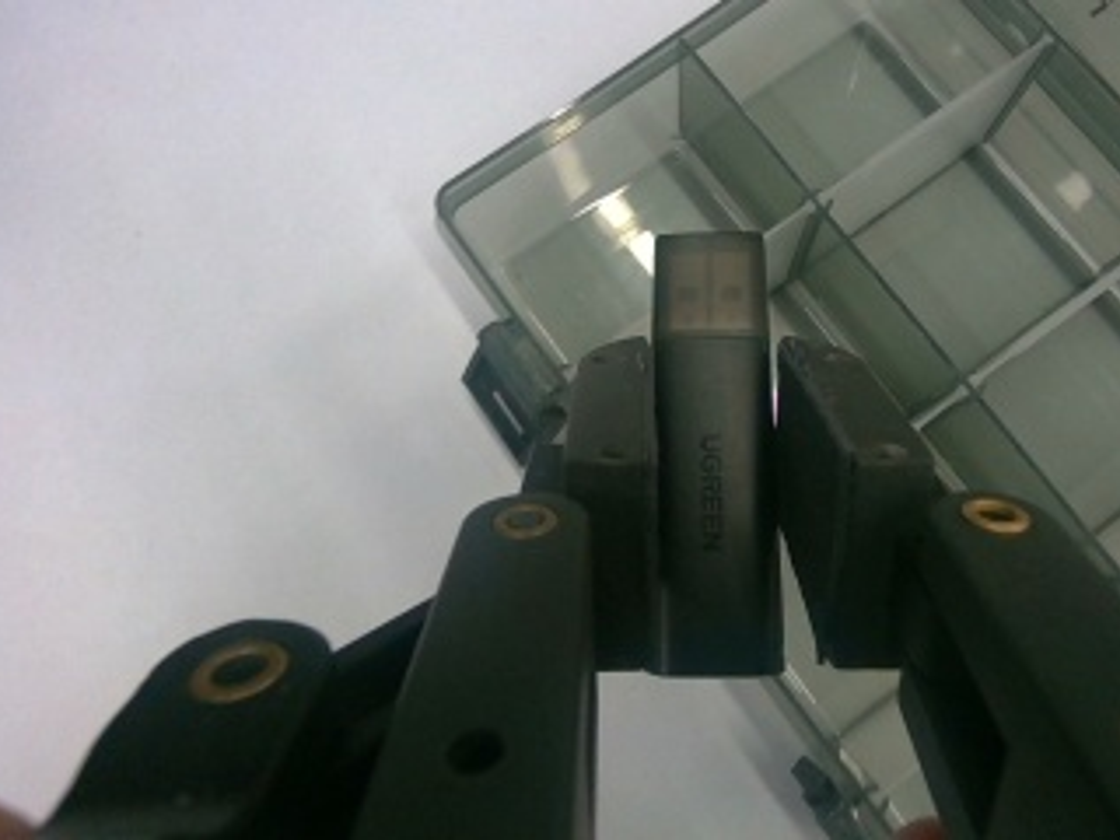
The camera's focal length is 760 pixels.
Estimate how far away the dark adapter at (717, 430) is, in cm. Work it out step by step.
Physical span ≈ 5.6 cm
Endpoints: (717, 236), (717, 673)
Span in the image = 673 - 236 = 437 px
Depth = focal length · physical span / span in the image = 760 · 5.6 / 437 = 9.7 cm
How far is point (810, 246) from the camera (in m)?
0.171
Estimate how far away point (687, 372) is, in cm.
9.8
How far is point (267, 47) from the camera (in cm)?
21.4
